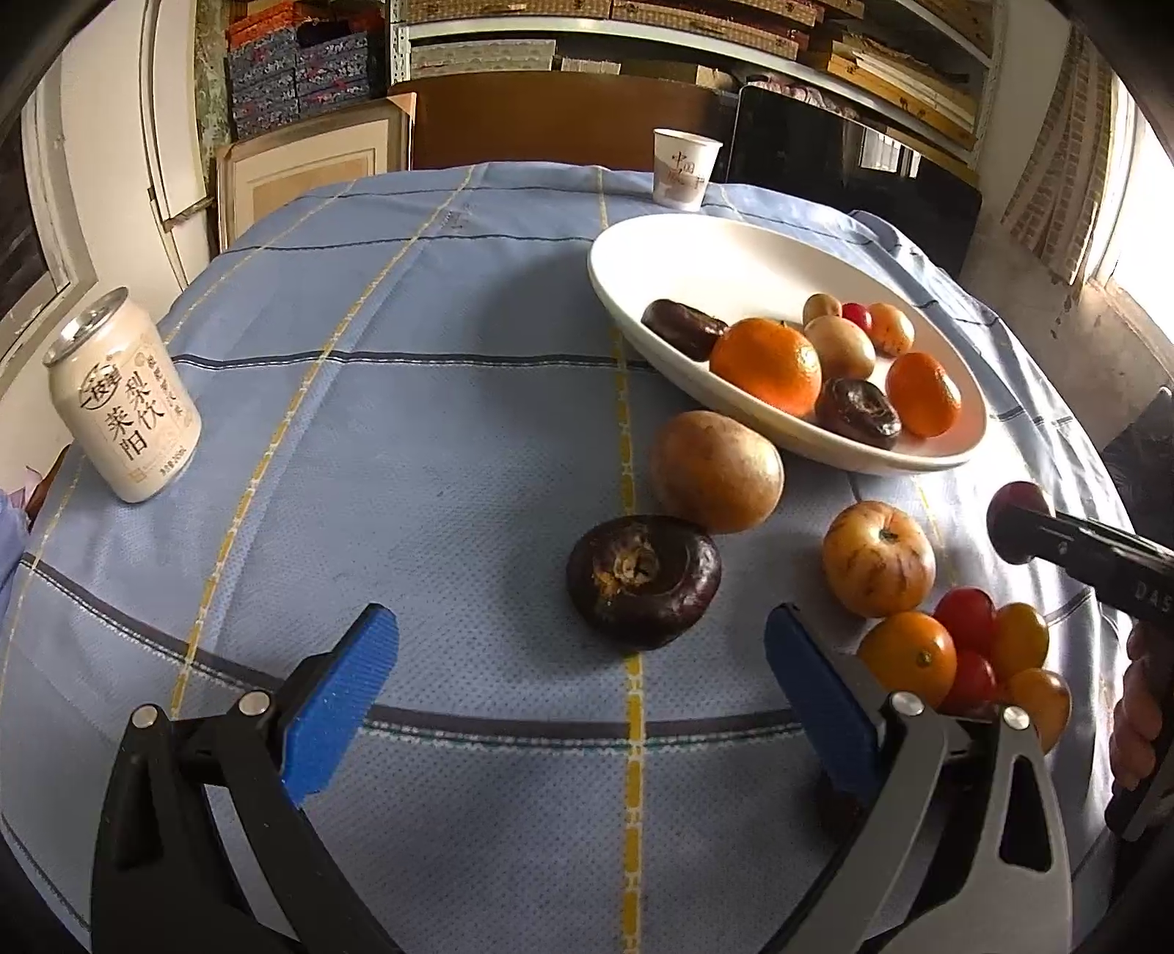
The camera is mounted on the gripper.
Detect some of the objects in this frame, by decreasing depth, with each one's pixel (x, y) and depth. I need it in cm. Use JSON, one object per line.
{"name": "wooden picture frame", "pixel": [257, 176], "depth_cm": 81.2}
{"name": "white paper cup", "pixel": [684, 162], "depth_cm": 36.2}
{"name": "white oval plate", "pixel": [730, 271], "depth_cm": 29.2}
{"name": "brown round fruit", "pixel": [892, 332], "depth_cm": 23.3}
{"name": "red cherry tomato", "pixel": [857, 313], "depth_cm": 23.3}
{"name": "brown round fruit", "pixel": [818, 305], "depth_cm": 23.1}
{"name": "brown round fruit", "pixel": [843, 349], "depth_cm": 19.8}
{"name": "brown round fruit", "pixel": [710, 470], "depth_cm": 13.2}
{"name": "brown round fruit", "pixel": [641, 582], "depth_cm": 12.8}
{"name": "brown round fruit", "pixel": [877, 561], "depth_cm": 12.2}

